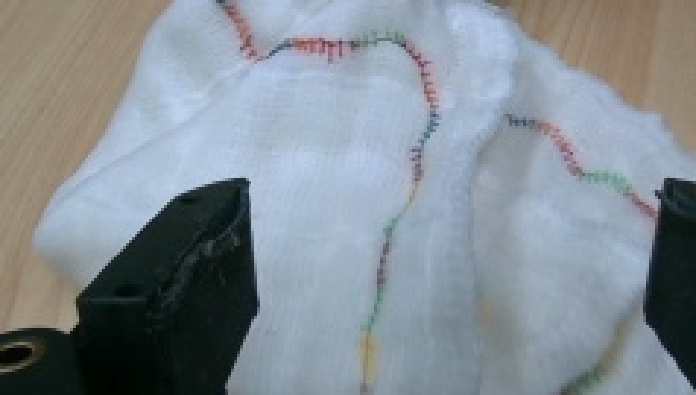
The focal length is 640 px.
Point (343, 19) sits 19.1 centimetres from the camera.
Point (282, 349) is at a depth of 15.3 centimetres.
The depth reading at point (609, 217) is 16.1 centimetres.
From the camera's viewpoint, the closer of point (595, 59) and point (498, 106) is point (498, 106).
